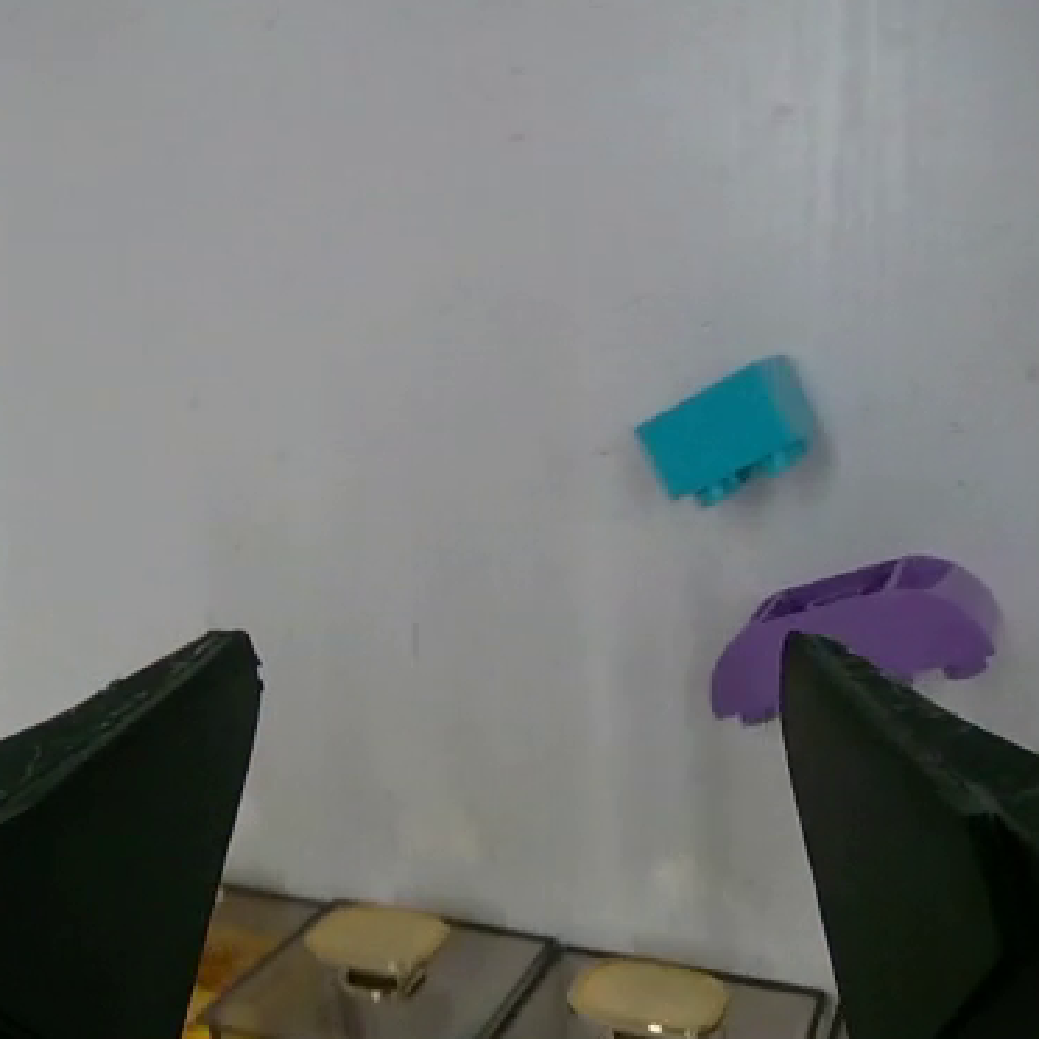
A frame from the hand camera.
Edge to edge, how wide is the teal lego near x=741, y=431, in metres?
about 0.021 m
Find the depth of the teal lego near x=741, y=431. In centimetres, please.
about 23.6 cm
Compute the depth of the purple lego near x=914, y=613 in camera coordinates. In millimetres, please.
about 230 mm
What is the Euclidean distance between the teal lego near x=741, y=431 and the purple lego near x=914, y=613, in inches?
about 2.1 in
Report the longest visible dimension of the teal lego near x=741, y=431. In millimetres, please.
about 39 mm
